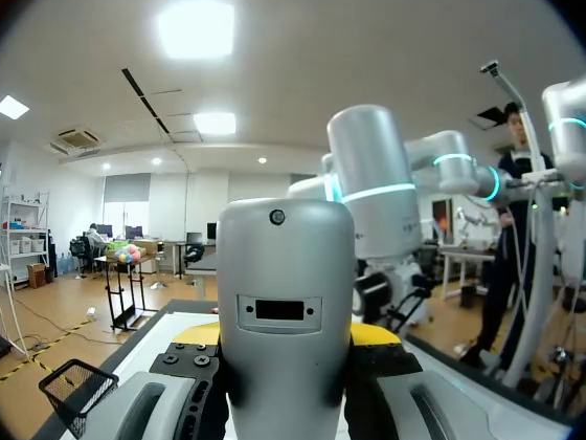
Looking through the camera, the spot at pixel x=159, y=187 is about 450.3 cm away.
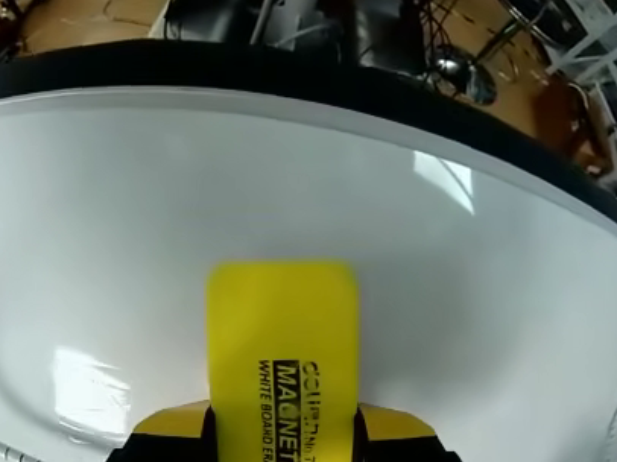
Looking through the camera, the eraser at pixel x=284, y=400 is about 8.4 cm away.
